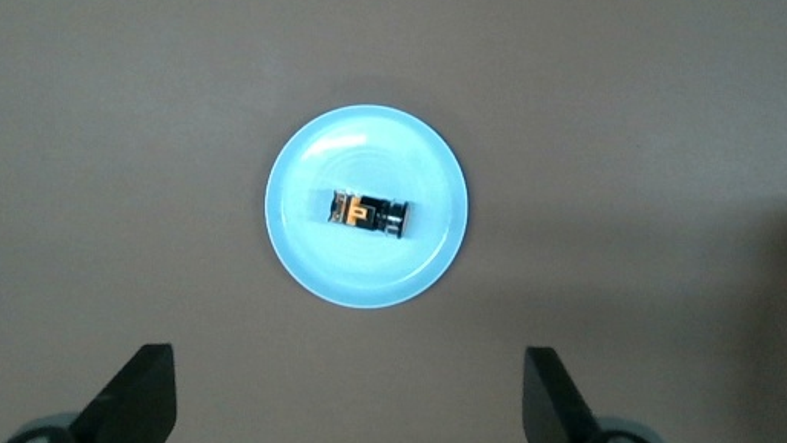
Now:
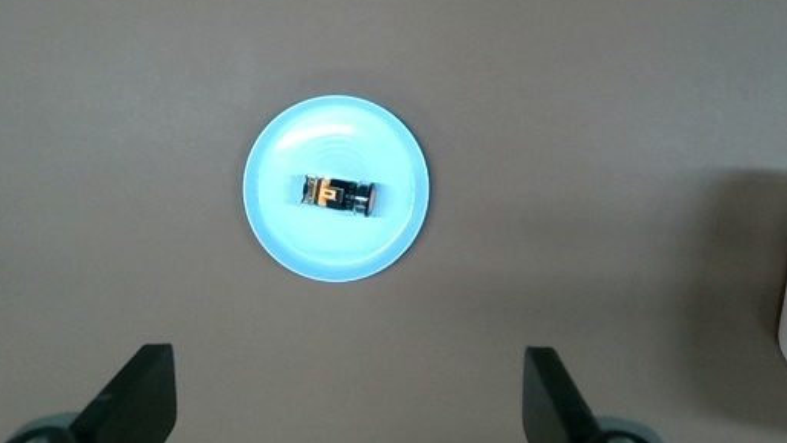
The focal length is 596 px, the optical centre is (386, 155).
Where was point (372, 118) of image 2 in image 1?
[408, 131]
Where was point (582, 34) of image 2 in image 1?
[638, 47]
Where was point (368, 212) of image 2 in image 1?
[401, 234]
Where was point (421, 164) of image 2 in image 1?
[460, 184]
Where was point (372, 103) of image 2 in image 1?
[408, 114]
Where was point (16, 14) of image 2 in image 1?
[27, 6]
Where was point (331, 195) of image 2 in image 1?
[361, 214]
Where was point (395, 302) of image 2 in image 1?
[426, 331]
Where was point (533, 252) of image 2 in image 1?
[578, 282]
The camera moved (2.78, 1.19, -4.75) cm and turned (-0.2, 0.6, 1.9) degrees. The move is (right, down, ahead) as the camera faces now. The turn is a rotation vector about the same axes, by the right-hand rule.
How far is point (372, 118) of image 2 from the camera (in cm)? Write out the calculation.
Match in image 1: (408, 131)
Lens distortion: small
Corrected for the turn = (408, 131) rotated by (0.2, -0.6, -1.9) degrees = (401, 128)
Disparity in x = 401 - 372 = 29 px
Pixels from centre = 401 - 386 = 15 px
Depth = (focal length * move right - pixels from centre * move ahead) / disparity = (596 * 2.78 - 15 * (-4.75)) / 29 = (1656.88 - (-71.25)) / 29 = 1728.13 / 29 = 59.6 cm
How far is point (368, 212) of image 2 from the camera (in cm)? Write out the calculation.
Match in image 1: (401, 234)
Lens distortion: small
Corrected for the turn = (401, 234) rotated by (0.2, -0.6, -1.9) degrees = (397, 231)
Disparity in x = 397 - 368 = 29 px
Pixels from centre = 397 - 386 = 11 px
Depth = (focal length * move right - pixels from centre * move ahead) / disparity = (596 * 2.78 - 11 * (-4.75)) / 29 = (1656.88 - (-52.25)) / 29 = 1709.13 / 29 = 58.9 cm
